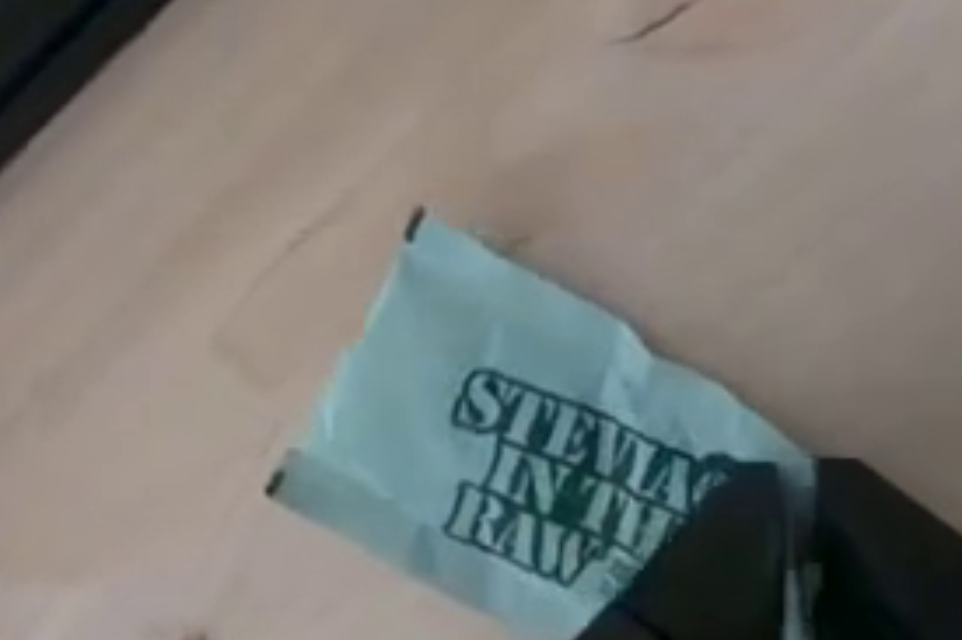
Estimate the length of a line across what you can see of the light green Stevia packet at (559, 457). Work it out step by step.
Real size ≈ 3.0 cm
Edges: (475, 607), (631, 330)
Apparent size = √((631 − 475)² + (607 − 330)²) = 318 px
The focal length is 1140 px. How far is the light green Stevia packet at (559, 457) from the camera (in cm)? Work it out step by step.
Depth = focal length × real size / apparent size = 1140 × 3.0 / 318 = 10.8 cm
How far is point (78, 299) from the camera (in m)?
0.124
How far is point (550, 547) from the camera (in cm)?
10.2
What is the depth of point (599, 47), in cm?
10.3
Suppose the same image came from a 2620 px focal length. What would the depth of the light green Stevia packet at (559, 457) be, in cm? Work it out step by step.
Depth = focal length × real size / apparent size = 2620 × 3.0 / 318 = 24.7 cm
